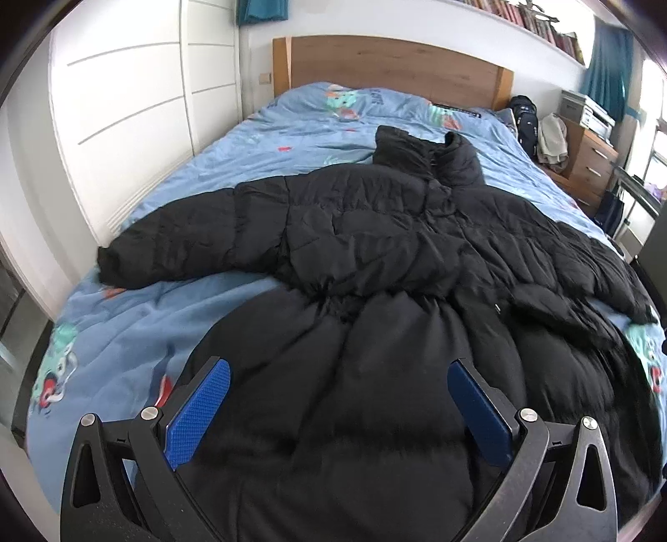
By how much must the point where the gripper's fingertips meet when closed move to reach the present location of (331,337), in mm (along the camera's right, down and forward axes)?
(-5, 7, 72)

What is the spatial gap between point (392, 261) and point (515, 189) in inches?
23.76

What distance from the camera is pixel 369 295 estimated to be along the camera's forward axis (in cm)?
23.6

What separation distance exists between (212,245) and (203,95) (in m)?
1.245

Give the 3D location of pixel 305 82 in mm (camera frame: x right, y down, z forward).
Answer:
(-202, -1252, 1222)

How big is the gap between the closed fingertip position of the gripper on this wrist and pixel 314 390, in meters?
0.057

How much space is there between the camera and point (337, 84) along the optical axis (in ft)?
3.780

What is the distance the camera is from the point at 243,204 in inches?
13.89

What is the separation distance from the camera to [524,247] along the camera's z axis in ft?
0.984

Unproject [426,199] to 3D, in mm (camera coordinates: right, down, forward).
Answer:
(144, -137, 384)

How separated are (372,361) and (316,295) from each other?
0.084 m

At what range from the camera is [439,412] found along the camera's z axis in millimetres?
144

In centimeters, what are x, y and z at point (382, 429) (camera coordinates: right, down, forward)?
(2.8, 9.0, 14.0)

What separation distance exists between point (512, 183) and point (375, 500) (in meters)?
0.817

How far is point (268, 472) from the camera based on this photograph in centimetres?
13.2

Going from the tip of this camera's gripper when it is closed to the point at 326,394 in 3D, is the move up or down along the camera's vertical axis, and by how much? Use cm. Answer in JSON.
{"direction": "down", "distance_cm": 4.1}

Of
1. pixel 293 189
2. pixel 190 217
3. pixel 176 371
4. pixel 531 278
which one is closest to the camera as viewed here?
pixel 176 371

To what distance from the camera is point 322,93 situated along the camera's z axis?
1.063 metres

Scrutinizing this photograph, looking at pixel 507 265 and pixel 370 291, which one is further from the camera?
pixel 507 265

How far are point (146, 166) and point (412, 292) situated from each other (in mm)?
1044

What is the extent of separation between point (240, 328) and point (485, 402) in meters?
0.187

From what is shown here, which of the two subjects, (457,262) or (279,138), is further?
(279,138)

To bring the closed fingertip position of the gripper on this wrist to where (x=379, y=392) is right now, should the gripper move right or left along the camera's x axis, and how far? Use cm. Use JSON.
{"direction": "right", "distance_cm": 2.8}

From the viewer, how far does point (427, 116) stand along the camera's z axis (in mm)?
1009

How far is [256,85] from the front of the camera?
1.281m

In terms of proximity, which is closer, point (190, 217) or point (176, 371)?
point (176, 371)

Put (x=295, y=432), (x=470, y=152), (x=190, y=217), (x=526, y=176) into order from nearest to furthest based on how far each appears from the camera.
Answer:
(x=295, y=432) < (x=190, y=217) < (x=470, y=152) < (x=526, y=176)
